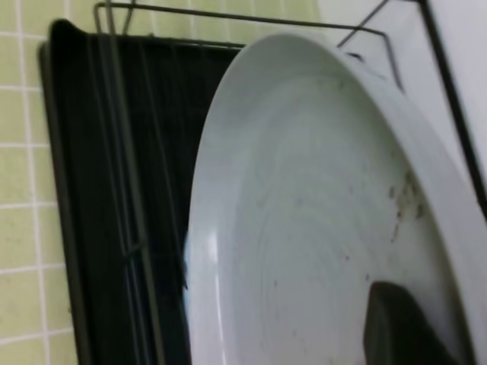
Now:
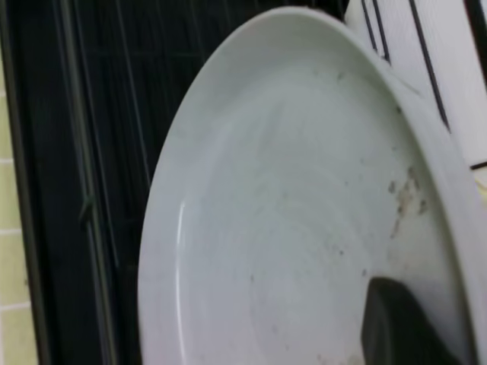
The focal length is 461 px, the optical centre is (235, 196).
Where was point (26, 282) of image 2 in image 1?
[69, 310]
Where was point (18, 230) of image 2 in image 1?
[62, 264]
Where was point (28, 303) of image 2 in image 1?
[71, 329]
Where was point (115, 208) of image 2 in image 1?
[143, 245]
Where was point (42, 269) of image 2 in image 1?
[83, 298]
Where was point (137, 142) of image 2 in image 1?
[161, 187]
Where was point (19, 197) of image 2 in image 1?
[64, 236]
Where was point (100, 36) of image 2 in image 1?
[130, 97]
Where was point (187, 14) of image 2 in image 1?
[202, 77]
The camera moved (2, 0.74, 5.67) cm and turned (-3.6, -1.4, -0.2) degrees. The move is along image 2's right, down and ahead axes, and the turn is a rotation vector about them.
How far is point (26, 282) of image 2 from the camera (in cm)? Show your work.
Same point in image 1: (69, 310)
Lens distortion: small
Corrected for the turn = (69, 310) rotated by (3.6, 1.4, 0.2) degrees = (83, 278)
Disparity in x = 83 - 26 = 57 px
Pixels from centre = 83 - 235 = -152 px
Depth = (focal length × move right - pixels from centre × move ahead) / disparity = (461 × 2 - (-152) × 5.67) / 57 = (922 - (-861.84)) / 57 = 1783.84 / 57 = 31.3 cm
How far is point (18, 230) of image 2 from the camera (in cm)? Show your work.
Same point in image 1: (62, 264)
Lens distortion: small
Corrected for the turn = (62, 264) rotated by (3.6, 1.4, 0.2) degrees = (76, 234)
Disparity in x = 76 - 18 = 58 px
Pixels from centre = 76 - 235 = -159 px
Depth = (focal length × move right - pixels from centre × move ahead) / disparity = (461 × 2 - (-159) × 5.67) / 58 = (922 - (-901.53)) / 58 = 1823.53 / 58 = 31.4 cm
